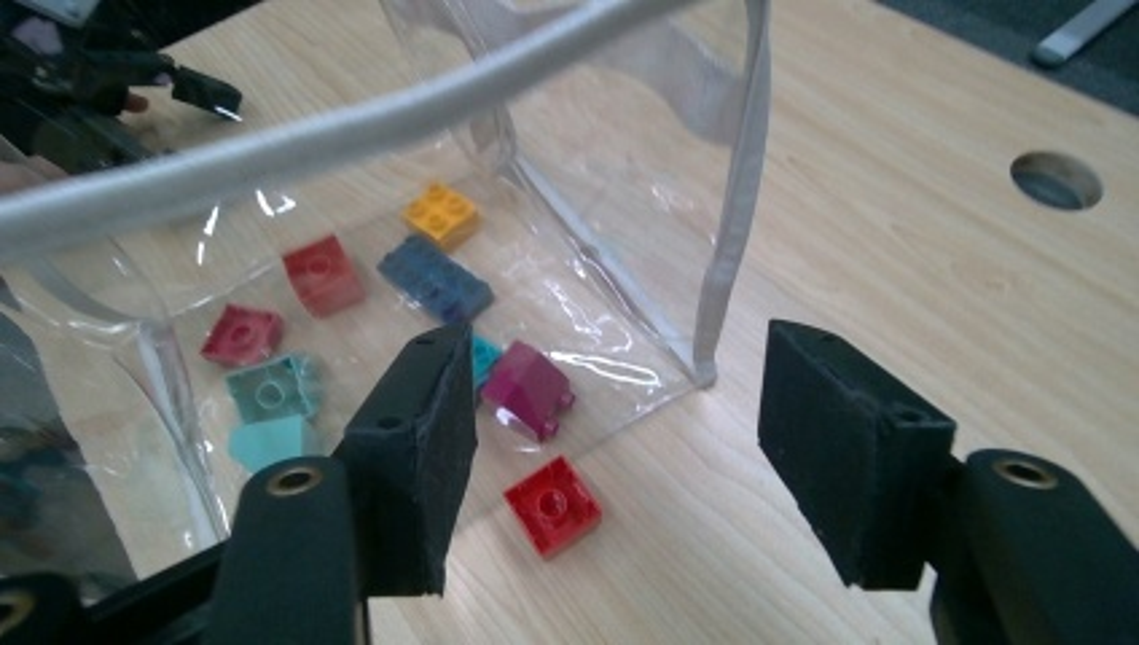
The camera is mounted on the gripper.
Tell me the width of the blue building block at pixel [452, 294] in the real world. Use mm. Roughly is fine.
28 mm.

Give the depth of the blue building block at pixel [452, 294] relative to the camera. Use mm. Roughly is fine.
318 mm.

